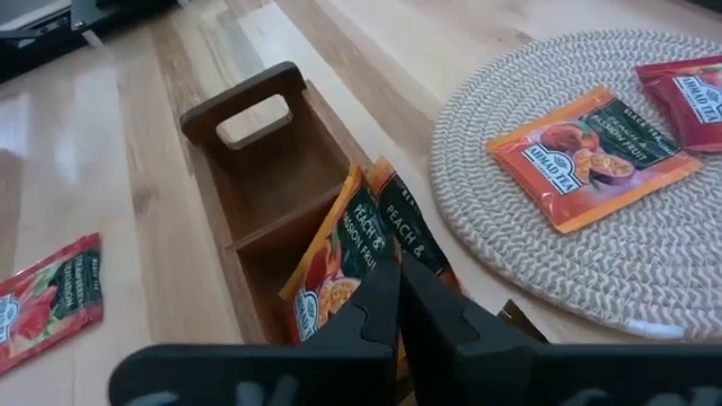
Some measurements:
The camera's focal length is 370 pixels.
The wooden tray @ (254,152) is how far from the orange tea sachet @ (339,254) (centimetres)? About 10.6 centimetres apart.
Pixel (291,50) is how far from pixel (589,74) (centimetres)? About 23.0 centimetres apart.
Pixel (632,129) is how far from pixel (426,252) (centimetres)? About 14.3 centimetres apart.
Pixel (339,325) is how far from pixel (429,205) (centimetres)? About 14.7 centimetres apart.
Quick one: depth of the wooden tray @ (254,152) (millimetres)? It's about 218 millimetres away.
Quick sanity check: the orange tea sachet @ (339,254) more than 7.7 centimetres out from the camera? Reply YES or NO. YES
